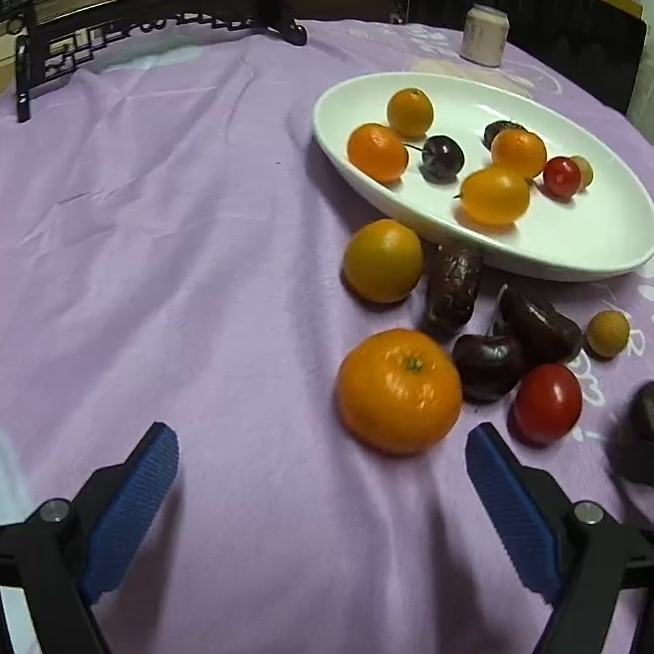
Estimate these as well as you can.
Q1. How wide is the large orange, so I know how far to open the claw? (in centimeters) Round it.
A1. 4

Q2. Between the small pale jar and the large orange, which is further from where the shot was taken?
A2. small pale jar

